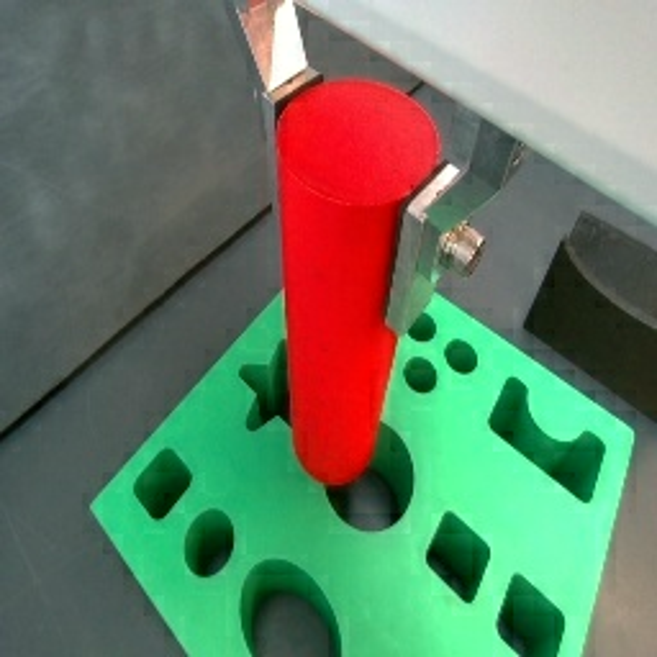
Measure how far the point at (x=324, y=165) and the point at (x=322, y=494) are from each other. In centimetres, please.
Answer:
15.2 cm
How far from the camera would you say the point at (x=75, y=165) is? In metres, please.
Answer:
0.319 m
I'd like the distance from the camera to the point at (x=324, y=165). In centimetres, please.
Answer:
11.3 cm
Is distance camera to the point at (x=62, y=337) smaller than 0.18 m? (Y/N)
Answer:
N
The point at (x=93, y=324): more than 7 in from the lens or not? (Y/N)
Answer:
Y
